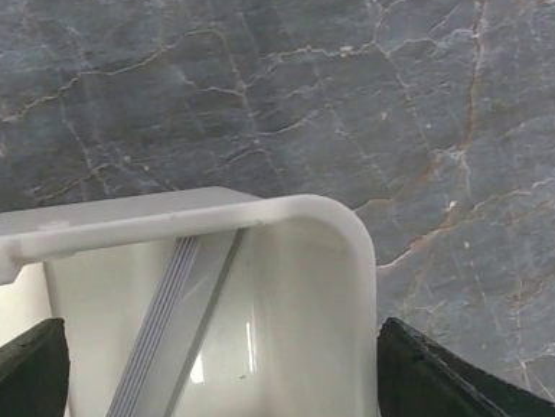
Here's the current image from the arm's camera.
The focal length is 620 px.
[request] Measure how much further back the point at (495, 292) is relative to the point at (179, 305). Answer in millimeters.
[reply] 55mm
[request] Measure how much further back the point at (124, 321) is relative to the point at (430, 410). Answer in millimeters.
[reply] 68mm
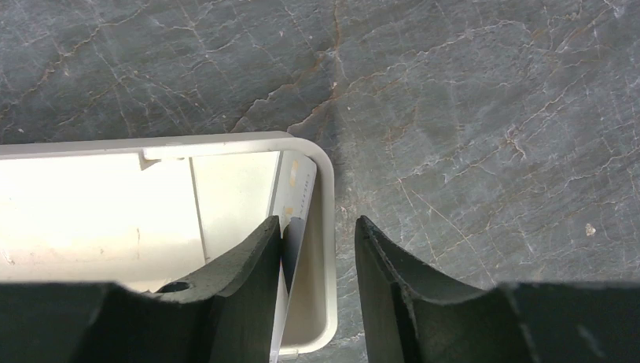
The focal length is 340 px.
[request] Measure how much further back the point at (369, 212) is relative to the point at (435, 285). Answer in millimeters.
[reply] 129mm
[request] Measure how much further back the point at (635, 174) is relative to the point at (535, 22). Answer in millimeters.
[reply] 32mm
